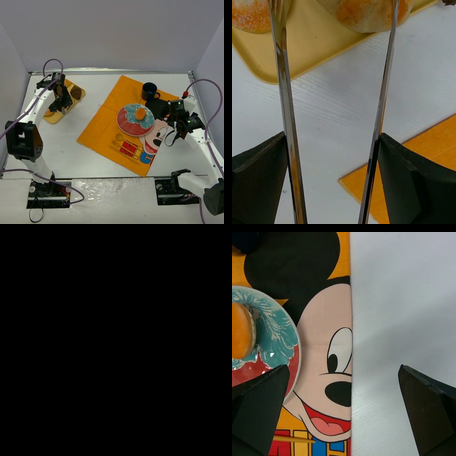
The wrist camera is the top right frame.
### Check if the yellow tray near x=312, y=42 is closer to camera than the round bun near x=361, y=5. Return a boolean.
false

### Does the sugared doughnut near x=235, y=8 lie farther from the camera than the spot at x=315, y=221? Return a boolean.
false

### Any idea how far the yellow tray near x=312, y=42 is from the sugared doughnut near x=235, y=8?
about 83 mm

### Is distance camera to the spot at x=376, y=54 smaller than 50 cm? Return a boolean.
true

